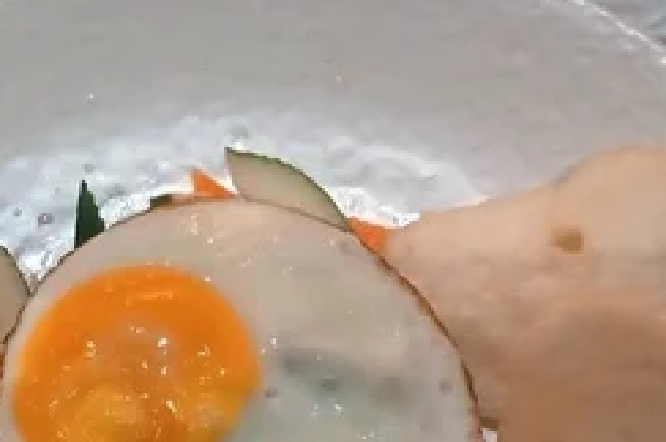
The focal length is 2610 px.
From the camera, how far is the egg yolk? Reply in plain English.
The camera sees the egg yolk at a depth of 20.8 in.
